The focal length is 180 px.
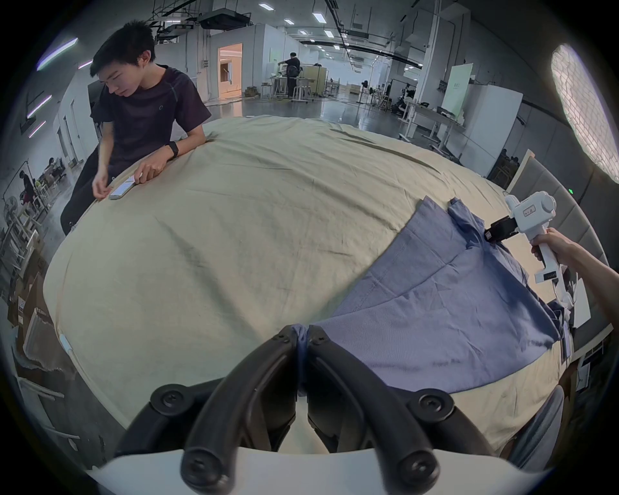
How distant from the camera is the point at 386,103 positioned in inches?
178.53

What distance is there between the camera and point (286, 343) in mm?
83

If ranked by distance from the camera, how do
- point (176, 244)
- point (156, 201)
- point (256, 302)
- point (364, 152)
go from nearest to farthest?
point (256, 302)
point (176, 244)
point (156, 201)
point (364, 152)

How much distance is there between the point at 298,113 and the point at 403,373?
409.7cm

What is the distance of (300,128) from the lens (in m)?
0.641

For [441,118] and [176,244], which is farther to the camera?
[441,118]

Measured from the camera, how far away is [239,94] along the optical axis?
4722 millimetres

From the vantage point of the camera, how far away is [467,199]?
1.475ft

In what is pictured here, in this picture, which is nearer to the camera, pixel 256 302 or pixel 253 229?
pixel 256 302

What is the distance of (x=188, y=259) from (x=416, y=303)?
12.44 inches

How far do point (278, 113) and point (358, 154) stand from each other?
141.99 inches

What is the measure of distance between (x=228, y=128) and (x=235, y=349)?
845mm

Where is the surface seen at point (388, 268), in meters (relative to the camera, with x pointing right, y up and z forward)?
(0.111, -0.029, 0.243)

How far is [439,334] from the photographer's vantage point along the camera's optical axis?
0.182 metres

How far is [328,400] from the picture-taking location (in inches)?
2.58

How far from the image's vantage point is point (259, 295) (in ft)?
0.665

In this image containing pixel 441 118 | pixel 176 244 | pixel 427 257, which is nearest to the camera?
pixel 176 244

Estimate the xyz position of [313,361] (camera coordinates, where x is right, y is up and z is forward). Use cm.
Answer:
(0.2, -5.3, 7.5)

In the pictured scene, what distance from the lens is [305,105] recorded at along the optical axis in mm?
3745

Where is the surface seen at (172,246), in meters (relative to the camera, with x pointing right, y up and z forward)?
(-0.211, 0.003, 0.230)

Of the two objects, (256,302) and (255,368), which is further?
(256,302)

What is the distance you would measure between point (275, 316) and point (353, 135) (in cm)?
74.3

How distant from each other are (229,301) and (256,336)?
0.052m
